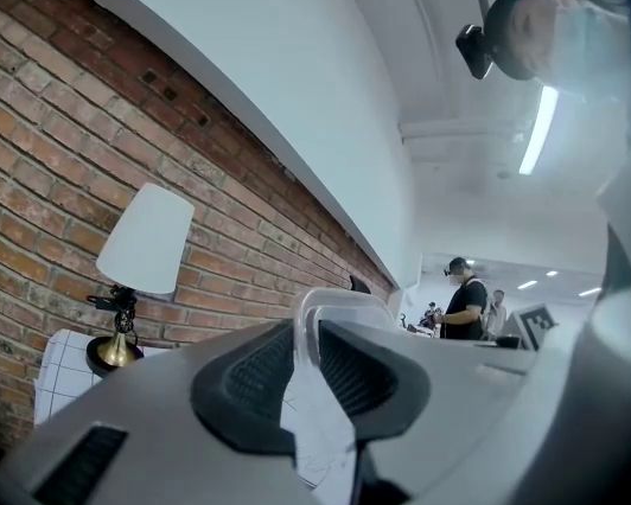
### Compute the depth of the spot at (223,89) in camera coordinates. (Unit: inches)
12.0 inches

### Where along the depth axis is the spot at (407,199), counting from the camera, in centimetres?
206.9 centimetres

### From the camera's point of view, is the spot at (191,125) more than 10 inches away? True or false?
True

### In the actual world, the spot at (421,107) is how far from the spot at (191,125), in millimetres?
2201 millimetres

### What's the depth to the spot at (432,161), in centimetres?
208.8 centimetres

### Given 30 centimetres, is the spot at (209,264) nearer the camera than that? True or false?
False

